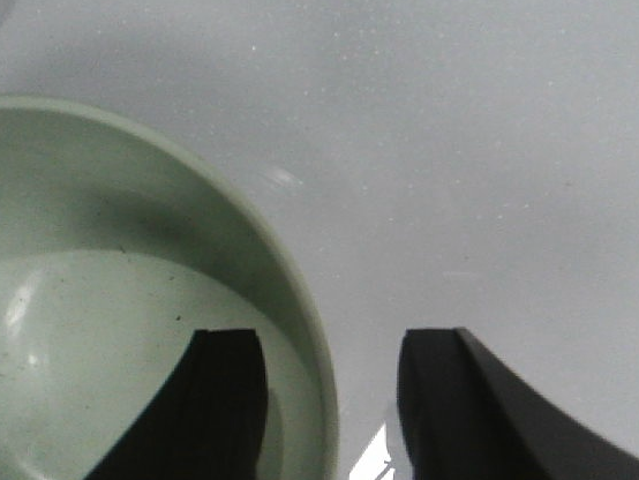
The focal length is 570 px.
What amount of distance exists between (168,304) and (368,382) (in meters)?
0.06

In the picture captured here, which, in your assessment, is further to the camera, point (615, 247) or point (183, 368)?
point (615, 247)

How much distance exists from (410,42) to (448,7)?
14 mm

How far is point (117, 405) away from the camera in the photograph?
0.562ft

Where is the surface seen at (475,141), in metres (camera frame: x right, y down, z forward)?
(0.046, -0.029, 0.166)

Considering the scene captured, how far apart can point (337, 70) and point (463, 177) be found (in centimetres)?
4.9

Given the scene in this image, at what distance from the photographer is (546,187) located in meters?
0.17

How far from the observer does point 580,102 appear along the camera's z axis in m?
0.16

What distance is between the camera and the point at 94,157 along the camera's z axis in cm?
14.4

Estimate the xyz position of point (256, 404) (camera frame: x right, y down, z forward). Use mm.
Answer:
(-11, 28, 97)

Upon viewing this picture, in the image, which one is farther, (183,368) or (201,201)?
(201,201)

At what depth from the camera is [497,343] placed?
169 mm

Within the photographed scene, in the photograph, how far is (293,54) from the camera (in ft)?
0.56

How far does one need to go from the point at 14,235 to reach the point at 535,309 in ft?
0.49

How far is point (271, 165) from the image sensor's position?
173mm

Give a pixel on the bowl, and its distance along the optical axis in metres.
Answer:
(69,302), 0.170 metres

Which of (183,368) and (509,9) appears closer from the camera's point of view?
(183,368)

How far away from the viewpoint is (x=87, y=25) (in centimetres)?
17.8
